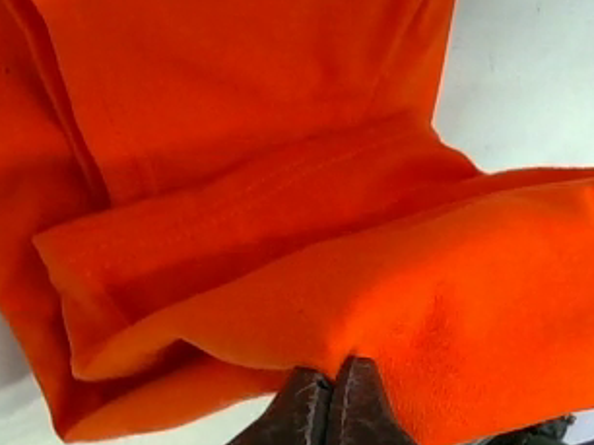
Prompt: What is the depth value of the surface at x=121, y=309? Give it in mm. A rough figure will do. Just the number.
Response: 236

Prompt: Given the surface at x=503, y=391 and the surface at x=400, y=41, return the one closer to the camera.
Response: surface at x=503, y=391

Prompt: What depth would a depth sensor at the camera report for the surface at x=482, y=261? Give it in mm. A rough figure will do. Just the number.
Response: 177

Prompt: The surface at x=214, y=100 closer than the surface at x=593, y=74? Answer yes or no.
Response: Yes.

